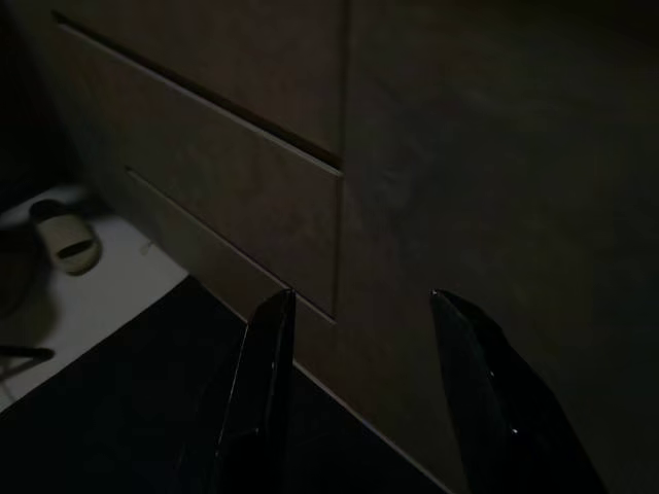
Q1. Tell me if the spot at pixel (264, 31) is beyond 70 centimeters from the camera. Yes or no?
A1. No.

